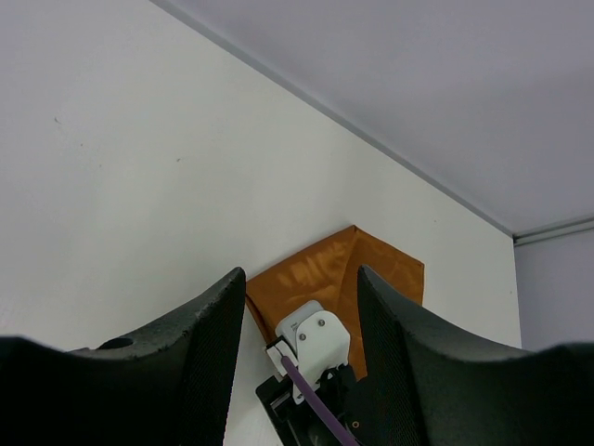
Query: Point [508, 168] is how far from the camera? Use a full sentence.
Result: Measured from the camera, point [508, 168] is 0.696 m away.
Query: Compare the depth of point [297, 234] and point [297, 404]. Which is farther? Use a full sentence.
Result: Of the two, point [297, 234] and point [297, 404], the farther is point [297, 234].
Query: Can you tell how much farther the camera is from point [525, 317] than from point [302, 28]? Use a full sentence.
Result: From the camera, point [525, 317] is more distant than point [302, 28] by 0.315 m.
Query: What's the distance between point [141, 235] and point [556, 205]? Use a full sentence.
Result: The real-world distance between point [141, 235] and point [556, 205] is approximately 0.818 m.
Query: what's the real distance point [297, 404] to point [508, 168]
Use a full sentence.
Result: The vector from point [297, 404] to point [508, 168] has a length of 0.614 m.
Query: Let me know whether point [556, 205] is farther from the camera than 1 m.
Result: no
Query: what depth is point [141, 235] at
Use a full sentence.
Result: Along the camera's viewing axis, point [141, 235] is 0.394 m out.
